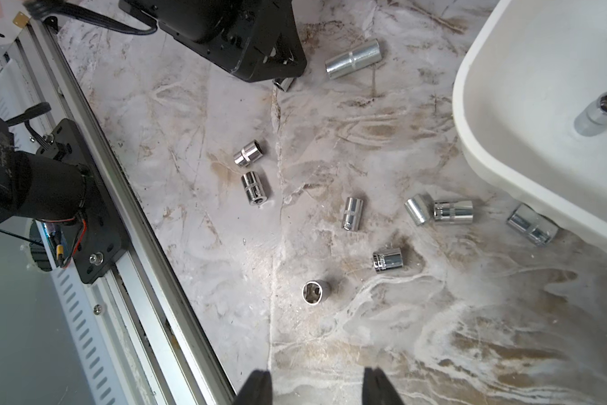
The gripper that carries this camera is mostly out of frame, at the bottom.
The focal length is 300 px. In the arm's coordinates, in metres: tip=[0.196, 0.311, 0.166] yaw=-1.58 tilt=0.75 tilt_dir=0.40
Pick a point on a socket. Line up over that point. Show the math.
Socket: at (598, 111)
Spot straight below the gripper: (387, 326)
Error right in the picture ≈ 0.134 m
Error up in the picture ≈ 0.125 m
Picture right, in the arm's axes = (cos(yaw), sin(yaw)) = (cos(-1.58), sin(-1.58)) = (-0.009, -1.000)
Picture up, in the arm's axes = (-sin(yaw), cos(yaw)) = (1.000, -0.009)
Move = error right · picture right + error up · picture up = 0.134 · (-0.009, -1.000) + 0.125 · (1.000, -0.009) = (0.124, -0.135) m
Target = tip + move = (0.196, 0.311) + (0.124, -0.135) = (0.320, 0.176) m
Distance to move = √(0.124² + (-0.135)²) = 0.183 m
Lined up already (within 0.02 m)? 0.183 ≥ 0.02, so no
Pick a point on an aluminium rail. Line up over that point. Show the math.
Aluminium rail: at (136, 213)
Spot straight below the gripper: (387, 326)
Error right in the picture ≈ -0.270 m
Error up in the picture ≈ 0.097 m
Picture right, in the arm's axes = (cos(yaw), sin(yaw)) = (cos(-1.58), sin(-1.58)) = (-0.009, -1.000)
Picture up, in the arm's axes = (-sin(yaw), cos(yaw)) = (1.000, -0.009)
Move = error right · picture right + error up · picture up = -0.270 · (-0.009, -1.000) + 0.097 · (1.000, -0.009) = (0.099, 0.269) m
Target = tip + move = (0.196, 0.311) + (0.099, 0.269) = (0.295, 0.580) m
Distance to move = √(0.099² + 0.269²) = 0.287 m
Lined up already (within 0.02 m)? 0.287 ≥ 0.02, so no
